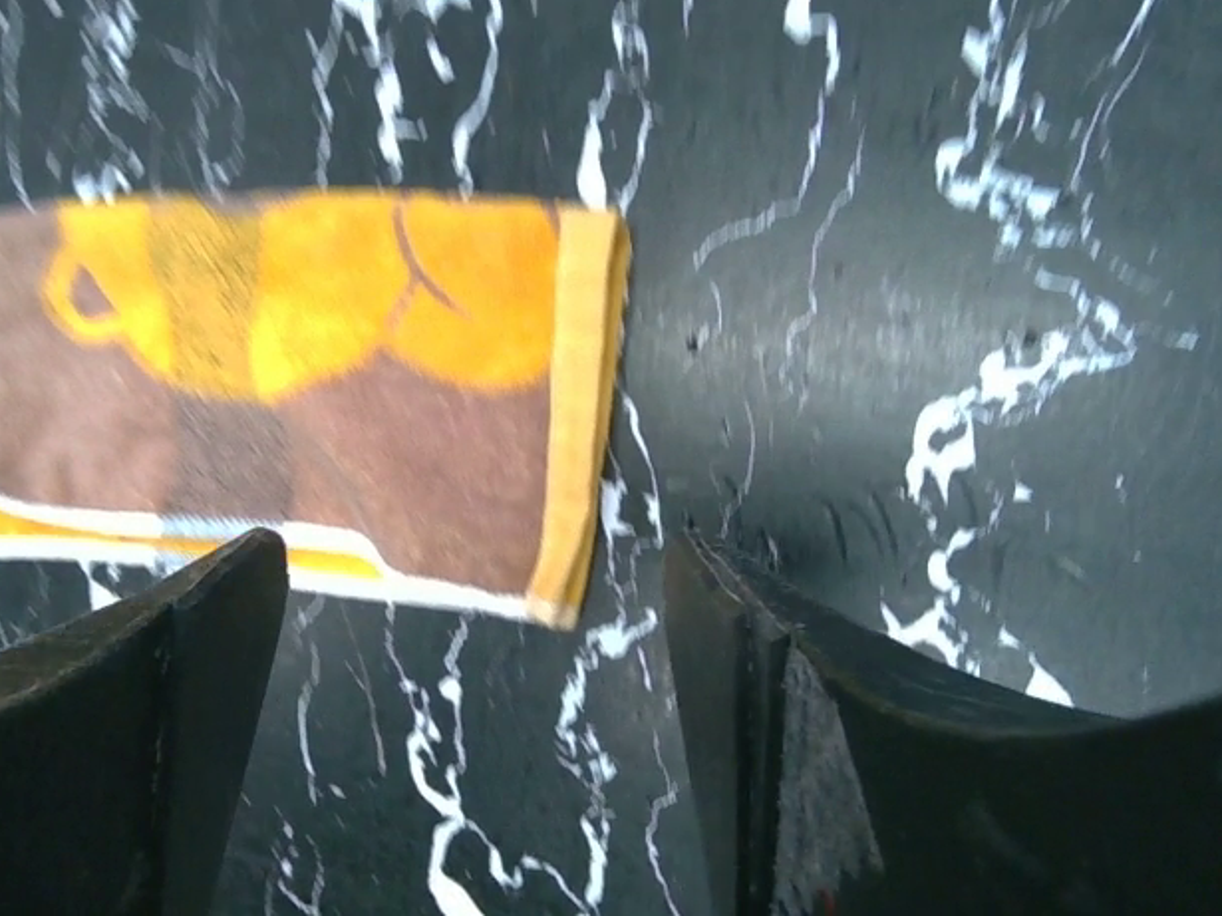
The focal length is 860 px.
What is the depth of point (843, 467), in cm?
23.7
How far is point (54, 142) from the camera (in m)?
0.325
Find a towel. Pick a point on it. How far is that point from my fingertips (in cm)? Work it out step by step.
Where the fingertips would meet: at (471, 547), depth ≈ 14.9 cm
Towel: at (118, 380), depth ≈ 30.8 cm
Ahead = object depth - fingertip depth = 30.8 - 14.9 = 15.9 cm
Right of the fingertips ≈ -13.6 cm
Down from the fingertips ≈ -4.1 cm
Total distance = √(ahead² + right² + down²) = √(15.9² + (-13.6)² + (-4.1)²) = 21.3 cm
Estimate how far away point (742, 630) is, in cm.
9.6
